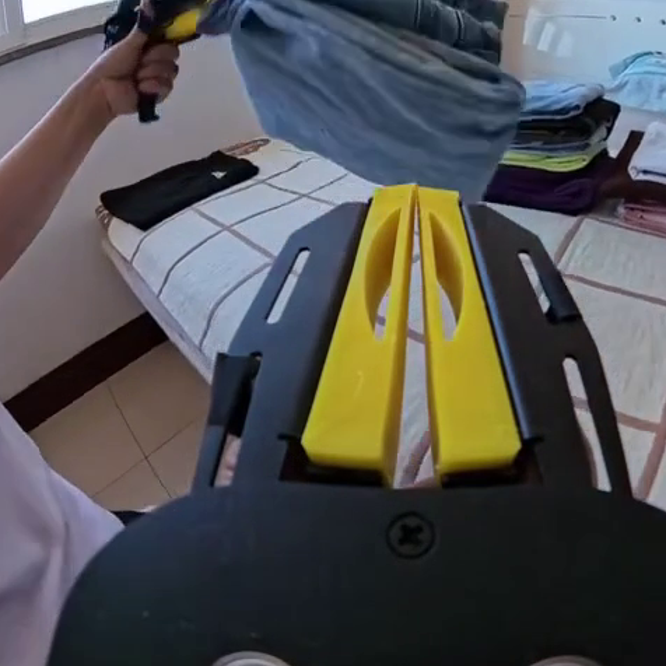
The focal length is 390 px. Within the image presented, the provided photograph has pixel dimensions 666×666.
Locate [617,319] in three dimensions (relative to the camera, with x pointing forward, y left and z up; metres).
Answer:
(0.391, -0.339, 0.001)

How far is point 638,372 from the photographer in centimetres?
33.2

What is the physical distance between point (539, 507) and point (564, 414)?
0.067 ft

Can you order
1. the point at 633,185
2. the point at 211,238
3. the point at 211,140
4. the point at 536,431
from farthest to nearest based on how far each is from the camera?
the point at 211,140 → the point at 211,238 → the point at 633,185 → the point at 536,431

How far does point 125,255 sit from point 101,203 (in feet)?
1.575

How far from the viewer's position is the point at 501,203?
0.681 meters

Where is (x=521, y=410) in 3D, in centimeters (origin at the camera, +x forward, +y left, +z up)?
(6.5, -3.3, -1.5)

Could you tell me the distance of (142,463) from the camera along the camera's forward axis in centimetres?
122.0

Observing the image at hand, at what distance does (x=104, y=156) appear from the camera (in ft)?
3.716

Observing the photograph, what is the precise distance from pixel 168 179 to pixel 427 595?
1.249 meters

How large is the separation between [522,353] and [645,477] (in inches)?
12.62

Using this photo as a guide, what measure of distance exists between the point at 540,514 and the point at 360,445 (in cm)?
3.1

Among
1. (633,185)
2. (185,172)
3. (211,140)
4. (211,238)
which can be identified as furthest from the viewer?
(211,140)

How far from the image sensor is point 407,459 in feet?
1.226

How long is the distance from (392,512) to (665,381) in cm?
41.9

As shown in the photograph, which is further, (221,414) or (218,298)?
(218,298)

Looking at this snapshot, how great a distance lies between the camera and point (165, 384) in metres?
1.475

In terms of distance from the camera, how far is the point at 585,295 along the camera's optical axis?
0.437 m

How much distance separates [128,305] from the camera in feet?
4.863

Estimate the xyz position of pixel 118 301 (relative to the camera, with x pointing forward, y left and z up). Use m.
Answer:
(1.447, 0.842, 0.086)

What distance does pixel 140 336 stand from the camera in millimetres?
1576

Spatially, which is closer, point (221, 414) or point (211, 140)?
point (221, 414)

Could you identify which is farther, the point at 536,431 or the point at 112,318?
the point at 112,318
